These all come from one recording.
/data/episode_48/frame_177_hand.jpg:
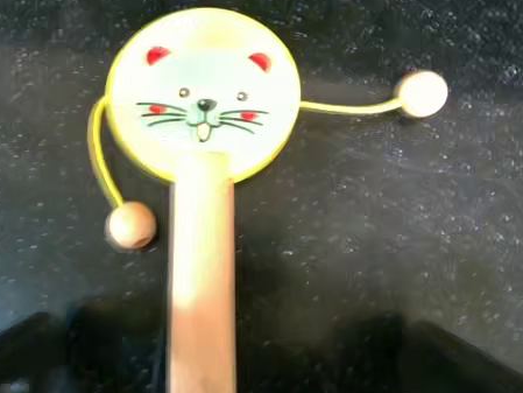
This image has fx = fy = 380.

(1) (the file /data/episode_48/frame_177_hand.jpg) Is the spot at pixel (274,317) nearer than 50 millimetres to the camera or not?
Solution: Nope.
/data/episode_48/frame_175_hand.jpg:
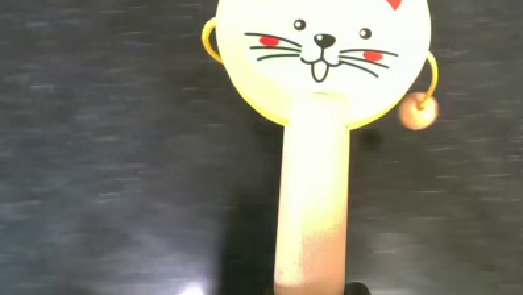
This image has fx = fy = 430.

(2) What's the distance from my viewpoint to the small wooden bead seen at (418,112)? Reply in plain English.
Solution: The small wooden bead seen at (418,112) sits about 165 millimetres away.
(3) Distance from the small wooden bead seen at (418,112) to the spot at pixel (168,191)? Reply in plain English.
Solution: Roughly 101 millimetres in a straight line.
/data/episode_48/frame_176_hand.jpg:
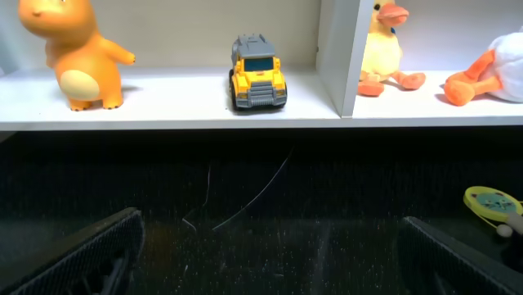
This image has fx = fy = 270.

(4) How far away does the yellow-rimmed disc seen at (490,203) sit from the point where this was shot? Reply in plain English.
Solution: Depth: 279 millimetres.
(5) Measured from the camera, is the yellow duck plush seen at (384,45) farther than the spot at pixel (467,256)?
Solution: Yep.
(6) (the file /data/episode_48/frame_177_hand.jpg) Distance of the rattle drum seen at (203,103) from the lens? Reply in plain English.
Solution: 91 millimetres from the camera.
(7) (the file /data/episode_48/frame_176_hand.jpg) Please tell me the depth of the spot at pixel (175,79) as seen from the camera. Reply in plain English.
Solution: 405 millimetres from the camera.
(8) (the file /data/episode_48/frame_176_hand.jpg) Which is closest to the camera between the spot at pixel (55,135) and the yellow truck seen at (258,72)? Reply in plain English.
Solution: The yellow truck seen at (258,72) sits closer.
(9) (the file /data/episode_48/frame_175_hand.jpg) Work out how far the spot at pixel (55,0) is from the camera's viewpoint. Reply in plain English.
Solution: 177 millimetres from the camera.
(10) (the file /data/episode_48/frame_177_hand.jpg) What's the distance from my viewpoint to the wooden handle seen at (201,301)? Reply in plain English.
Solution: The depth is 82 millimetres.
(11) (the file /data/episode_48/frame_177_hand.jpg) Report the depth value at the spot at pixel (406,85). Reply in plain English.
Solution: About 106 millimetres.
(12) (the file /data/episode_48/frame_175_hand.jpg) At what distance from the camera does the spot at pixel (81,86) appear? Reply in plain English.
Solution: Close to 172 millimetres.
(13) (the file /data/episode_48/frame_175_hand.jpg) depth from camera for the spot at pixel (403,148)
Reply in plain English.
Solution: Estimated at 165 millimetres.
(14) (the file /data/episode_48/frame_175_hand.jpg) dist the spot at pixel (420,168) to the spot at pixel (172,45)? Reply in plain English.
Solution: 108 millimetres
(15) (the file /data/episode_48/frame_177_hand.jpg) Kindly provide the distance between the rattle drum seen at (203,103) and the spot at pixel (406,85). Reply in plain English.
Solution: It's about 55 millimetres.
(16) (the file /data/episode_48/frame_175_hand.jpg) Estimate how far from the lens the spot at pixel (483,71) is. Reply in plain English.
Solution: 167 millimetres from the camera.
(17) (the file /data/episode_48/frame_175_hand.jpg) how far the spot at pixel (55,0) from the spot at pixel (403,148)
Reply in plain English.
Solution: 147 millimetres
